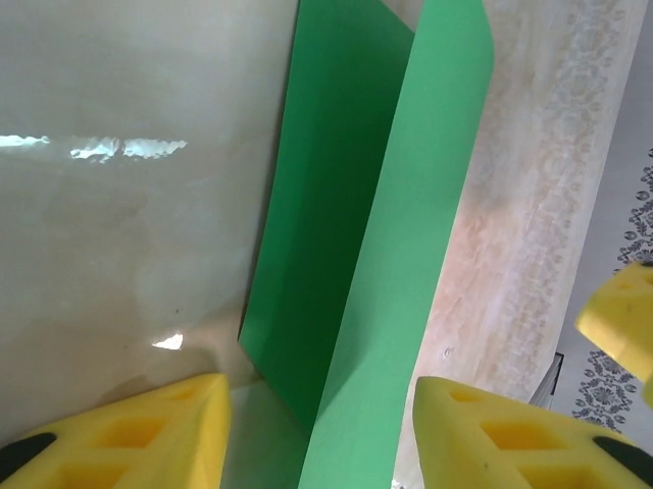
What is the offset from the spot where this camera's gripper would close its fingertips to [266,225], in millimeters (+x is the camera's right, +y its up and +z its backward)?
(-13, 39, -1)

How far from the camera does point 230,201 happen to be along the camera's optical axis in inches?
3.39

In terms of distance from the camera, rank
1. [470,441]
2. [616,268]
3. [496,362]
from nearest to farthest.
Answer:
[470,441]
[496,362]
[616,268]

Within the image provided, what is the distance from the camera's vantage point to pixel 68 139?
6.1 cm

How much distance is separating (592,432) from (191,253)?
7.9cm

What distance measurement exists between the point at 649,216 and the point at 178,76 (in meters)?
0.700

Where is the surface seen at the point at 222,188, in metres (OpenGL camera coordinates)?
(-0.020, 0.012, -0.084)

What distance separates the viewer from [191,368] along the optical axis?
89 mm

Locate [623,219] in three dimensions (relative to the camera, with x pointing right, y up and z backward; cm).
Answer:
(44.4, 4.2, -57.9)

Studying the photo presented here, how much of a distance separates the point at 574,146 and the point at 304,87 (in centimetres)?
34.3

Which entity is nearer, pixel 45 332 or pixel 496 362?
pixel 45 332

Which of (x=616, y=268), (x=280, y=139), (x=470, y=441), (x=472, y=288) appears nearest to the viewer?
(x=470, y=441)

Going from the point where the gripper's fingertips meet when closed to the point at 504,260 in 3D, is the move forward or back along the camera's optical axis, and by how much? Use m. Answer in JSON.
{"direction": "forward", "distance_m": 0.167}

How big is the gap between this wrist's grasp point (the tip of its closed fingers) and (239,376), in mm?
23

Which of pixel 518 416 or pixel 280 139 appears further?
pixel 280 139

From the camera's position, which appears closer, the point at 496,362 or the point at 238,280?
the point at 238,280

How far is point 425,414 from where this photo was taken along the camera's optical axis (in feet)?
0.280

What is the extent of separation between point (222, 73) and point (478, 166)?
0.142 m

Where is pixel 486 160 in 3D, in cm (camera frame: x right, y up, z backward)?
(8.0, 4.2, -19.2)

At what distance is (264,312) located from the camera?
96mm

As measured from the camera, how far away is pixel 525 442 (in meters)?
0.072

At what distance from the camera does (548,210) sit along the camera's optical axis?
0.323m

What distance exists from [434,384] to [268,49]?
0.258 ft

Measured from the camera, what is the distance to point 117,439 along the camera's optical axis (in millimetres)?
71

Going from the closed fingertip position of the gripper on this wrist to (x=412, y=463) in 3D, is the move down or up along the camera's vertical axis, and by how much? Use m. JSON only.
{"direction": "down", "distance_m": 0.085}

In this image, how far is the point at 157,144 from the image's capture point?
0.071m

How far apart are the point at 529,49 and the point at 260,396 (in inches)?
8.13
